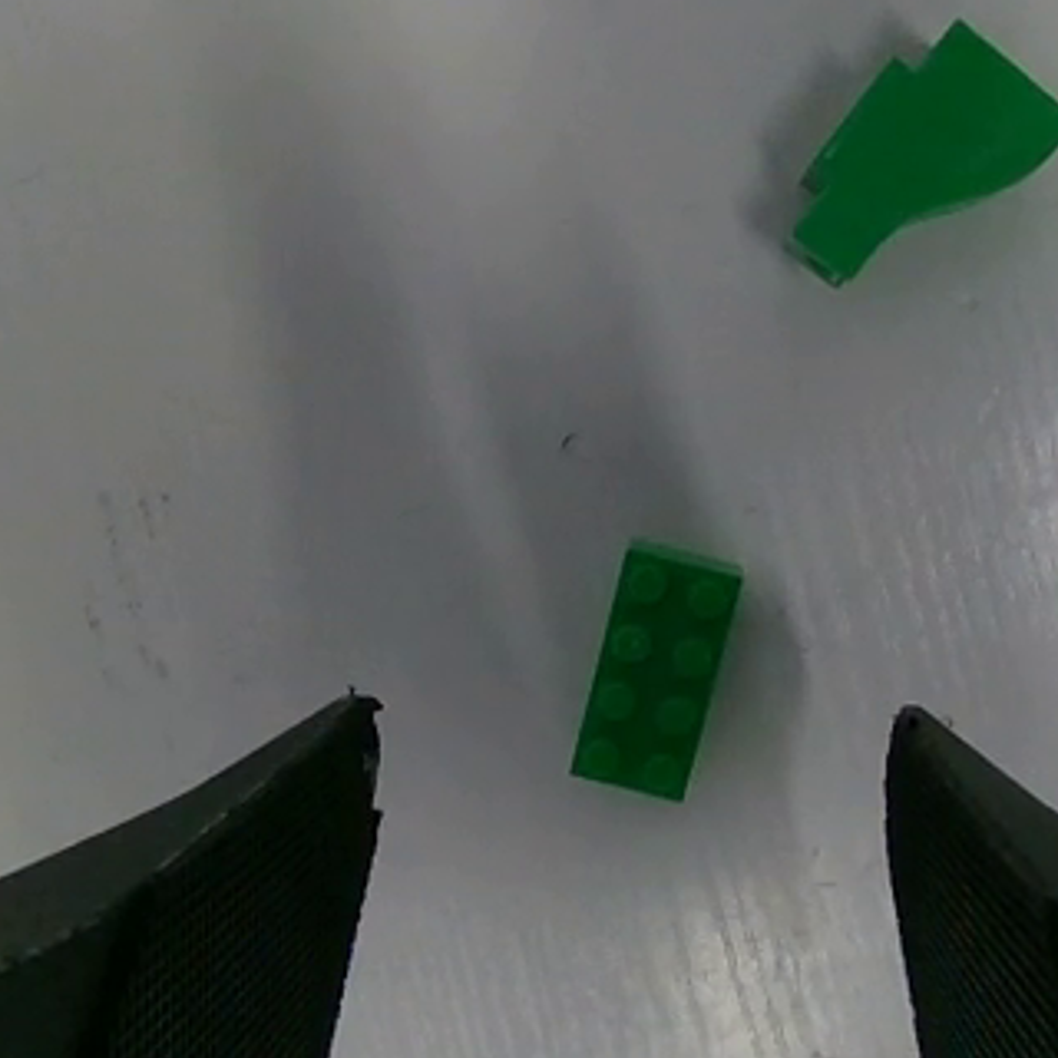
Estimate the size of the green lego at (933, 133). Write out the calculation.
Physical size ≈ 3.0 cm
Edges: (805, 213), (1025, 78)
Size in pixels = √((1025 − 805)² + (213 − 78)²) = 258 px
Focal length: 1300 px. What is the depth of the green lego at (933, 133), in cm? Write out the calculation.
Depth = focal length × physical size ÷ size in pixels = 1300 × 3.0 ÷ 258 = 15.1 cm
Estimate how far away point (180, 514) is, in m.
0.176
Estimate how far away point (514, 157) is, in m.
0.168
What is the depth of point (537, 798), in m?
0.182
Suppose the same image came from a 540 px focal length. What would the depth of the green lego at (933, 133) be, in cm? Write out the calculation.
Depth = focal length × physical size ÷ size in pixels = 540 × 3.0 ÷ 258 = 6.3 cm
